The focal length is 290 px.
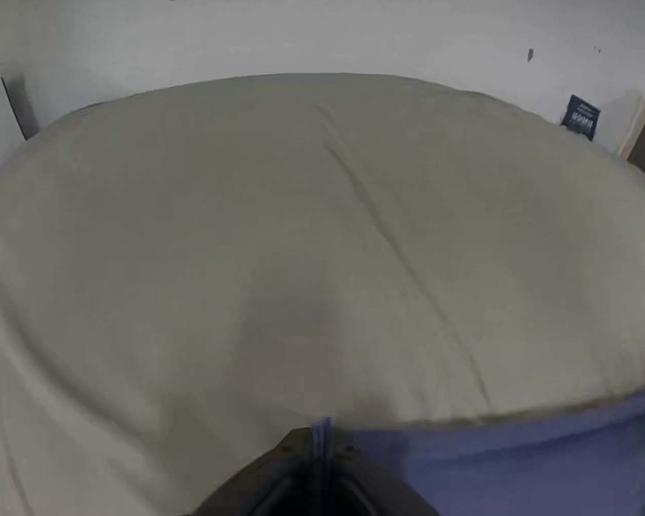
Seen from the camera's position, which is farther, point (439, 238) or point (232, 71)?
point (232, 71)

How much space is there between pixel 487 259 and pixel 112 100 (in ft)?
3.369

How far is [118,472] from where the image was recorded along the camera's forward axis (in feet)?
0.299

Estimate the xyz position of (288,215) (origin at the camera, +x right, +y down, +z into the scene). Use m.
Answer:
(-0.025, -0.032, 0.216)

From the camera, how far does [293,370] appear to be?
0.444 feet

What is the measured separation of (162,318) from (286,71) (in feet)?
2.586

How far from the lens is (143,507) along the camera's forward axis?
0.268 ft

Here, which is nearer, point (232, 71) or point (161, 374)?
point (161, 374)

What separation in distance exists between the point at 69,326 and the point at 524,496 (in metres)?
0.300

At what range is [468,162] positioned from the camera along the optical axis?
0.307 metres

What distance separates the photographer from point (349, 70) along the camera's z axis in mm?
709

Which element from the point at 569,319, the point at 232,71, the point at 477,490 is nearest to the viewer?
the point at 477,490

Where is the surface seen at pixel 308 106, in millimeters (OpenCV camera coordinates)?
(-21, -230, 406)

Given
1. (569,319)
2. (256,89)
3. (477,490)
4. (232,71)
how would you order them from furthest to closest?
(232,71)
(256,89)
(569,319)
(477,490)

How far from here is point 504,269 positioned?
191mm

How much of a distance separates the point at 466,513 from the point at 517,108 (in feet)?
3.031

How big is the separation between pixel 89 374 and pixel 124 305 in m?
0.050

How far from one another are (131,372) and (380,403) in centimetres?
13.5

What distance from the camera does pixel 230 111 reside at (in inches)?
15.53

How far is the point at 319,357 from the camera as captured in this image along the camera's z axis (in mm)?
141

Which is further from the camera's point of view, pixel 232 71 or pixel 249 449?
pixel 232 71

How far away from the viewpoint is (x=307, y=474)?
76mm

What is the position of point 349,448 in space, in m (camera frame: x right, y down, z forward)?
(0.010, 0.065, 0.084)
